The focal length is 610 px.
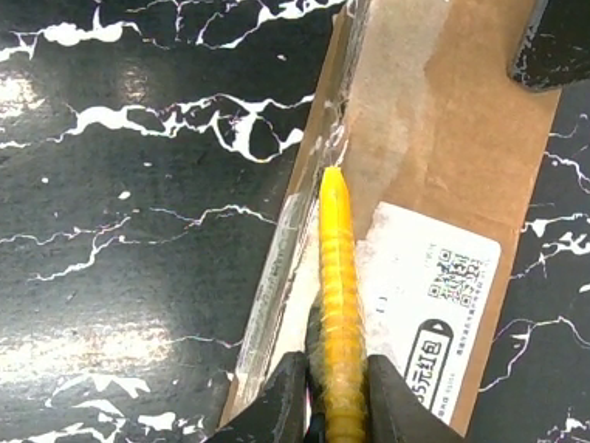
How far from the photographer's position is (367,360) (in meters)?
0.130

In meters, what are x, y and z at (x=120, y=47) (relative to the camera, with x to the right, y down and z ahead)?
(-0.069, -0.068, 0.254)

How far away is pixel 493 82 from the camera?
0.646 feet

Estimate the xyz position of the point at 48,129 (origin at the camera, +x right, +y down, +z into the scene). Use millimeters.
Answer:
(-95, -35, 249)

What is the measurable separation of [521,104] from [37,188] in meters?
0.183

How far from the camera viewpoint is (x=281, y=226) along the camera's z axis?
0.837ft

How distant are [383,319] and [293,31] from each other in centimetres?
13.6

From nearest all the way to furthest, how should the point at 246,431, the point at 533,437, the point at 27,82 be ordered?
the point at 246,431 → the point at 27,82 → the point at 533,437

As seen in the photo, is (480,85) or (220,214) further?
(220,214)

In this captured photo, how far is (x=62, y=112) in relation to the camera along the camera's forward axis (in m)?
0.250

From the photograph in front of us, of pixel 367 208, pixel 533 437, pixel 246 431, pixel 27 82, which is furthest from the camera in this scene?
pixel 533 437

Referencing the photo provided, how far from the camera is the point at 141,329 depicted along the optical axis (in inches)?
9.88

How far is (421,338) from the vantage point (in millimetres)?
191

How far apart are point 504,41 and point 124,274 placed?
0.167m

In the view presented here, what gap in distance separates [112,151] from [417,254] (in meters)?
0.132

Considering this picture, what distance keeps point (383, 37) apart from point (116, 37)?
0.382 feet

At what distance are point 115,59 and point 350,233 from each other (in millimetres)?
145

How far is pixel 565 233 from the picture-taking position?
280 mm

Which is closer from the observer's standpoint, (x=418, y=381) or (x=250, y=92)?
(x=418, y=381)

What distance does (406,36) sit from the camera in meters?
0.192

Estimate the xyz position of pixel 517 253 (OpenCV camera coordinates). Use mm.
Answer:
(104, 15, 276)

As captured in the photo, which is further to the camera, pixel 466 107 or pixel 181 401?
pixel 181 401

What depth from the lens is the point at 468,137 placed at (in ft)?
0.639
